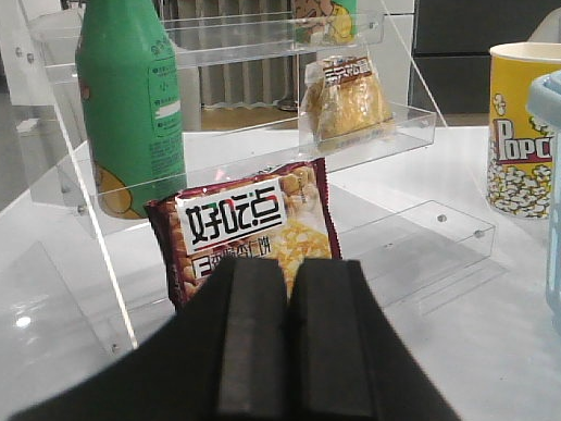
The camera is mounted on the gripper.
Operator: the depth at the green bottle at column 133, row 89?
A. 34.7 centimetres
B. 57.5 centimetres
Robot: A
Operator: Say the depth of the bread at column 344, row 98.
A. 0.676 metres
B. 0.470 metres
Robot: B
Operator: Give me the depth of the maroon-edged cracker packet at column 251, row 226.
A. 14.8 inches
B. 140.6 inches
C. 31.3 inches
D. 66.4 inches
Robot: A
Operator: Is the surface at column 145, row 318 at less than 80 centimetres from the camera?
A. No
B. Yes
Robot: B
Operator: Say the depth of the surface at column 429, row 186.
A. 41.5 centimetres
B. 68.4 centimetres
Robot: B
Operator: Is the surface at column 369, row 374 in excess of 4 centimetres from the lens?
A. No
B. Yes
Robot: B
